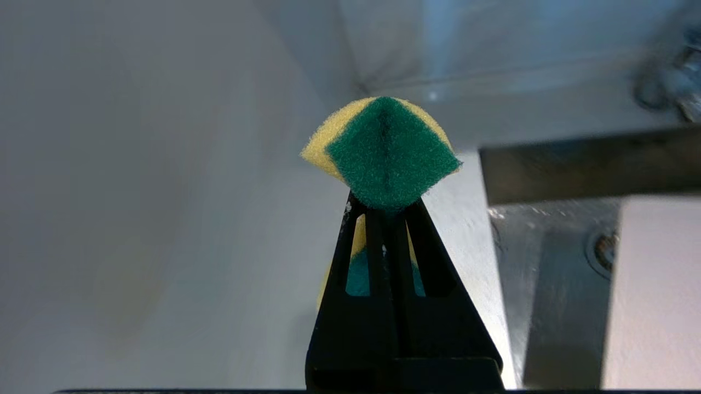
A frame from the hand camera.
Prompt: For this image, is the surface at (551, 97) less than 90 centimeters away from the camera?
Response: Yes.

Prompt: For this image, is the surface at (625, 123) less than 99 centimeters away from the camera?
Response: Yes.

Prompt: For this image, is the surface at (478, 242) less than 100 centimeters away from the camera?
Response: Yes.

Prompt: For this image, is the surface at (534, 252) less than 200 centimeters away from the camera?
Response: Yes.

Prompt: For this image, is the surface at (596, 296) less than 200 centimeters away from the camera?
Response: Yes.

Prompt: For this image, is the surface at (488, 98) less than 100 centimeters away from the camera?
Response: Yes.

